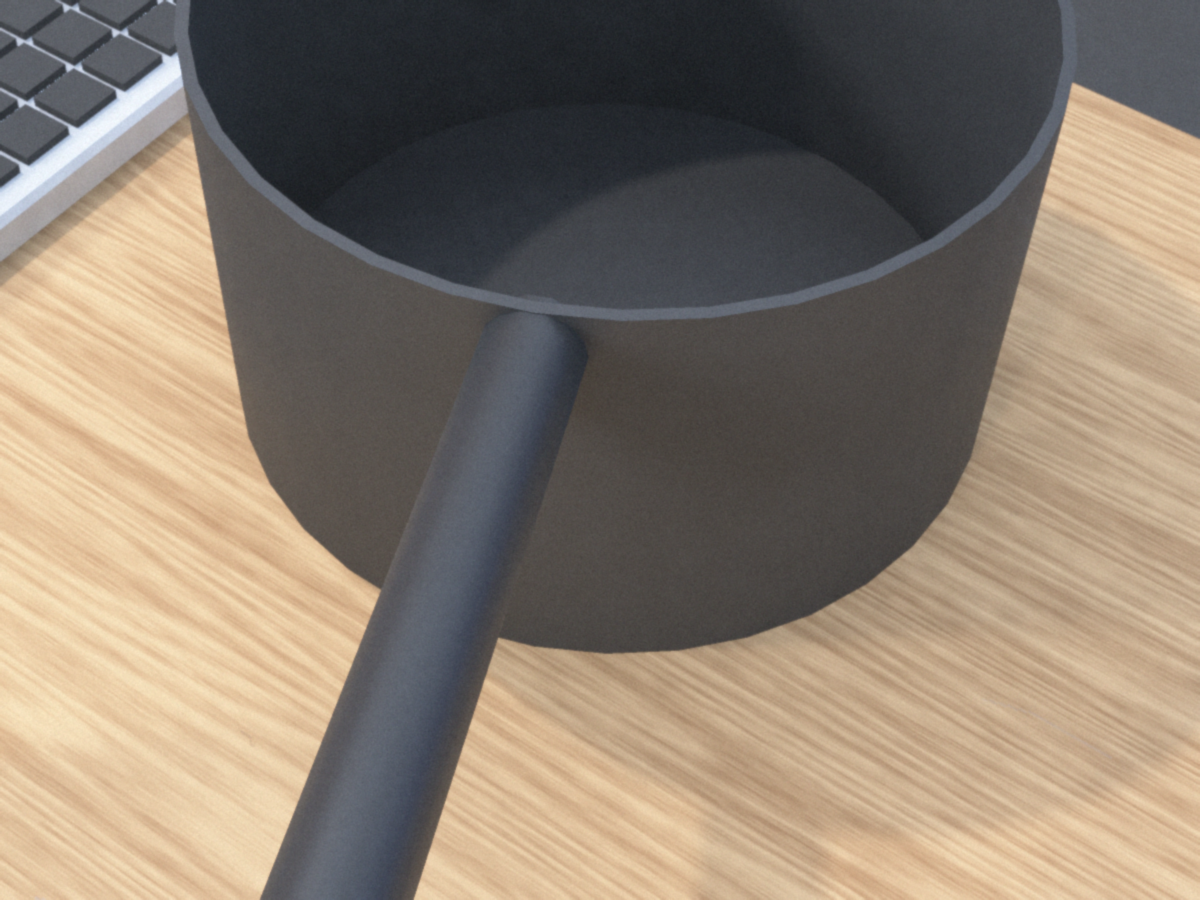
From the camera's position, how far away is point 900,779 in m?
0.504

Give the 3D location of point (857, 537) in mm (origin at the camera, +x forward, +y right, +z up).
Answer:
(519, 60, -20)

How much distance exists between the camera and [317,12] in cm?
57.3

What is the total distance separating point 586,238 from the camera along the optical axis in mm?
609

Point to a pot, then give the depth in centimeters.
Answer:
[674,410], 45.7 centimeters

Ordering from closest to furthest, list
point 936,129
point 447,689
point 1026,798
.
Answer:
point 447,689 < point 1026,798 < point 936,129

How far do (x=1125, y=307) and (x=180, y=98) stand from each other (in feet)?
0.883

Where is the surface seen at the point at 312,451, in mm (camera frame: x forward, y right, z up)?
(513, -66, 0)

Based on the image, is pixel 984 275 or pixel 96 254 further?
pixel 96 254

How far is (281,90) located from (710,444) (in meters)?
0.174

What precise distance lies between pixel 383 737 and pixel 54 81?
0.342m

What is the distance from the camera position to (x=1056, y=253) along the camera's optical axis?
2.019 ft

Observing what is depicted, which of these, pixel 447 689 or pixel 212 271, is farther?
pixel 212 271

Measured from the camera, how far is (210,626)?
20.72 inches

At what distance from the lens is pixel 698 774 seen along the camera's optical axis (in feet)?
1.651

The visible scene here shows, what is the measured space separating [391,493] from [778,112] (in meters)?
0.194

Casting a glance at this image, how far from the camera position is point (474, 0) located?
23.95 inches

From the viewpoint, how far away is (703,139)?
63.6 cm
